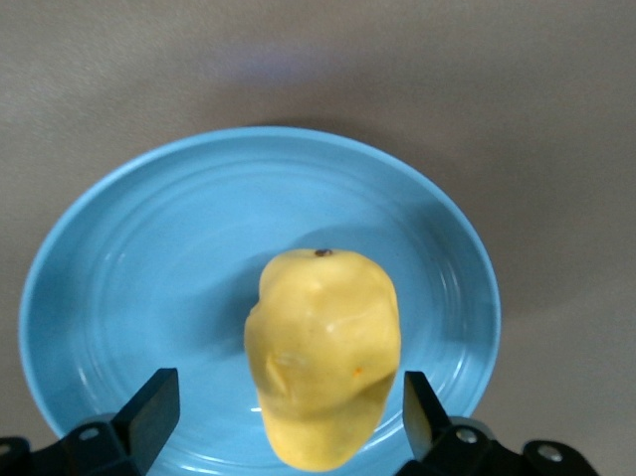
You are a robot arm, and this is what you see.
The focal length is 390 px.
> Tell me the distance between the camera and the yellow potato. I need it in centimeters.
12.8
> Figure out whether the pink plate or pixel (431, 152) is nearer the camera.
not found
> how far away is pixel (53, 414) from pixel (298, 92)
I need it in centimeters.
16.8
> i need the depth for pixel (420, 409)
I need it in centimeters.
12.2
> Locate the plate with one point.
(149, 278)
